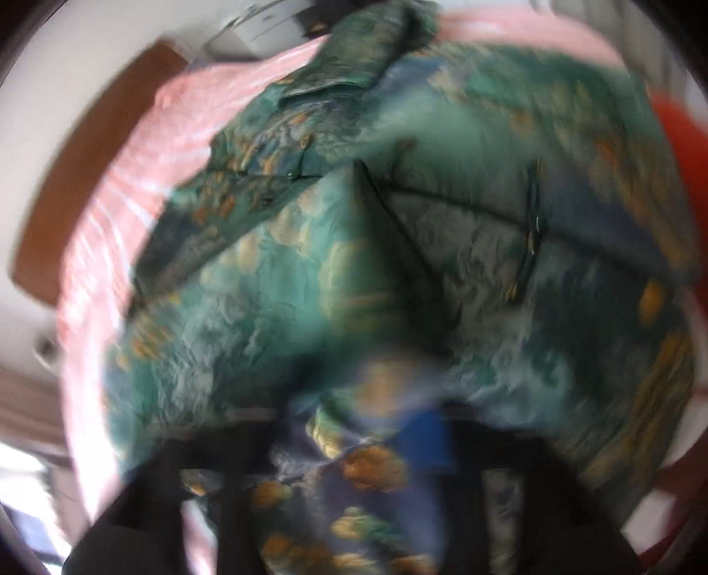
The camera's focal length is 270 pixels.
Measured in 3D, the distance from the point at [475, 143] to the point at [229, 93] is 93 cm.
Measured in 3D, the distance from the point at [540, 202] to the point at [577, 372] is 10 cm.
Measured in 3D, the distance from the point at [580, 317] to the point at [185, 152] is 84 cm.
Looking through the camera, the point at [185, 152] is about 57 cm away.
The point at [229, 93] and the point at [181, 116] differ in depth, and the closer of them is the point at [229, 93].
